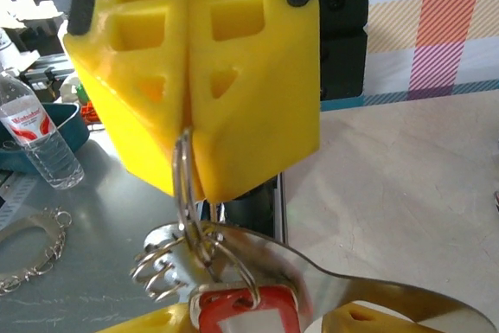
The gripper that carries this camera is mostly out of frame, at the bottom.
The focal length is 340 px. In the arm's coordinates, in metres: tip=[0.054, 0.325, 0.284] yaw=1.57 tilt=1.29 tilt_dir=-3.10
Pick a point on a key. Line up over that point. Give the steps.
Key: at (251, 329)
Going straight down, the gripper lands at: (259, 320)
Error right in the picture ≈ -0.001 m
Error up in the picture ≈ -0.006 m
Picture right, in the arm's axes = (cos(yaw), sin(yaw)) = (cos(1.57), sin(1.57)) = (0.001, 1.000)
Picture up, in the arm's axes = (-sin(yaw), cos(yaw)) = (-1.000, 0.001)
Move = error right * picture right + error up * picture up = -0.001 * (0.001, 1.000) + (-0.006) * (-1.000, 0.001) = (0.006, -0.001) m
New position = tip + move = (0.054, 0.325) + (0.006, -0.001) = (0.060, 0.324) m
Distance to move = sqrt(0.006^2 + (-0.001)^2) = 0.006 m
Lined up to begin with (within 0.02 m)? 0.006 < 0.02, so yes
